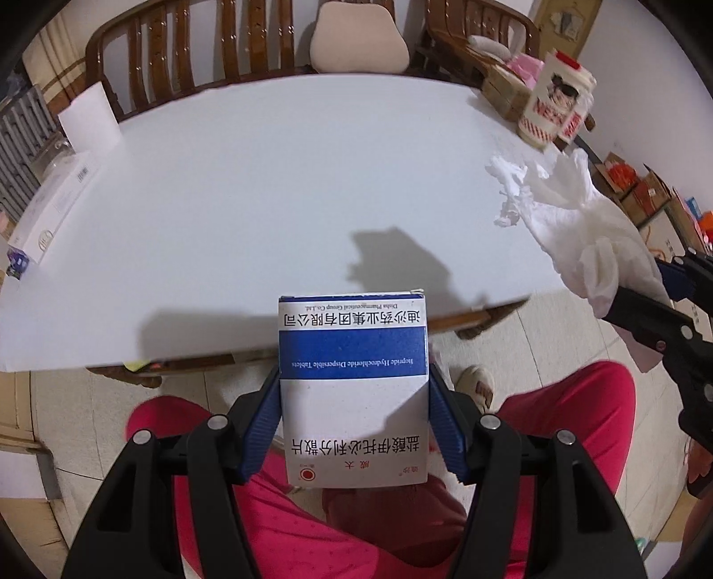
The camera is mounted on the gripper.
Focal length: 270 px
The camera sees the medicine box at (352, 383) at a depth of 4.0 inches.
The camera sees pixel (231, 390) at a depth of 24.6 inches.
The camera sees pixel (502, 231) at a depth of 9.8 inches.
The camera sees pixel (152, 249) at a depth of 8.0 inches.
The camera sees pixel (362, 275) at a depth of 8.3 inches.
The camera sees pixel (299, 450) at a depth of 3.9 inches.
The camera is separated from pixel (131, 185) by 9.2 inches.
